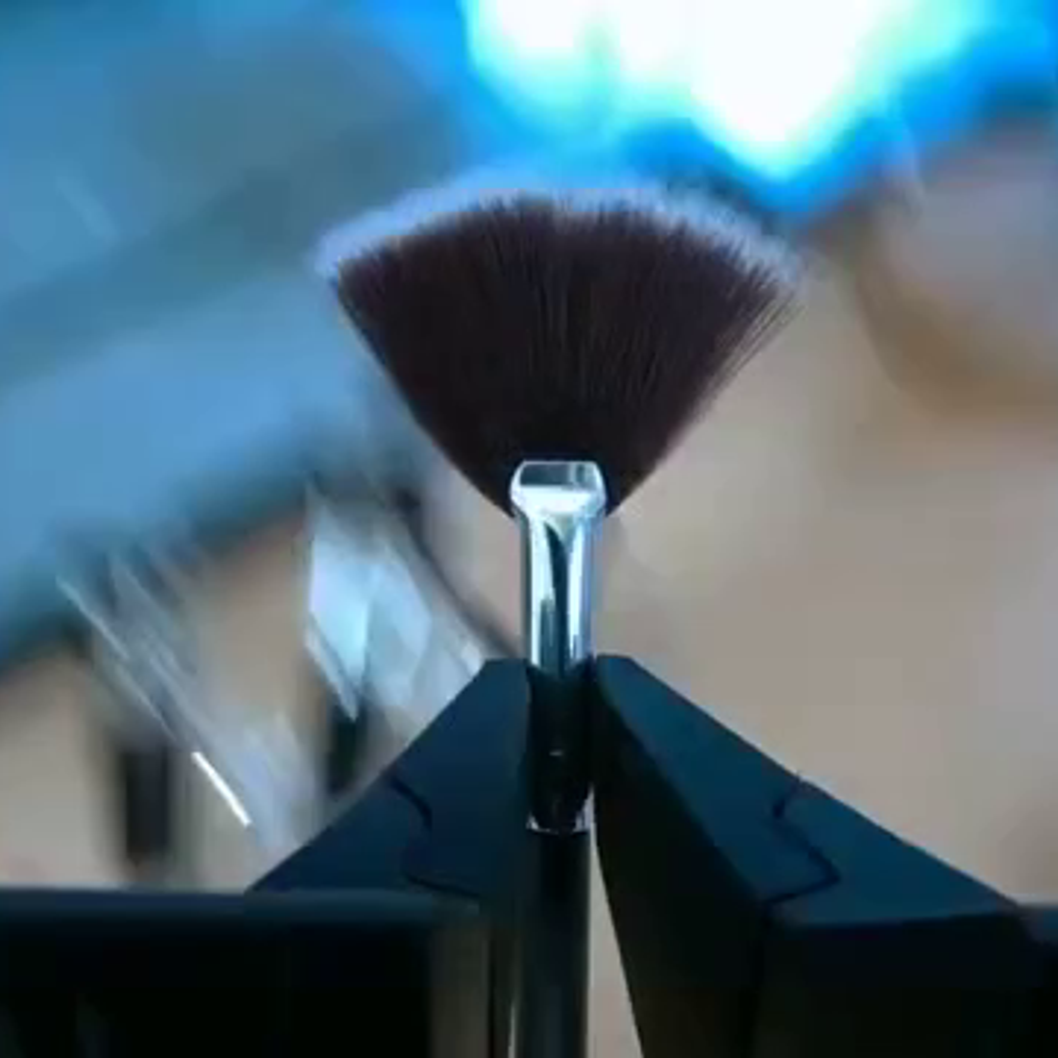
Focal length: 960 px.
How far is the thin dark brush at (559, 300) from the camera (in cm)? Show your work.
Physical size ≈ 2.7 cm
Opposite edges: (559, 195), (559, 456)
Size in pixels = 456 - 195 = 261 px
Distance from the camera = focal length · physical size / size in pixels = 960 · 2.7 / 261 = 9.9 cm
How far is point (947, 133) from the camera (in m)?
0.41
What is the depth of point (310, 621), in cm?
33.0
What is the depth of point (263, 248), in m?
1.64
